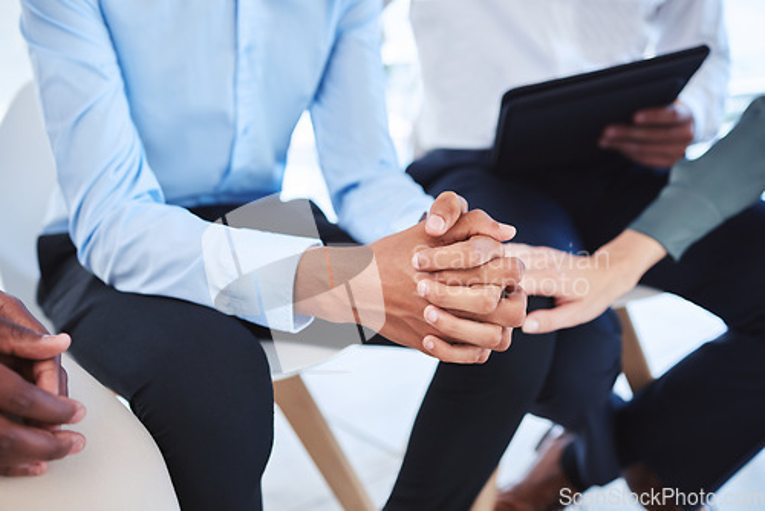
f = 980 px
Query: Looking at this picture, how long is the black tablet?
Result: Approx. 23.0 centimetres.
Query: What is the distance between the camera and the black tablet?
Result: Approx. 94.3 centimetres.
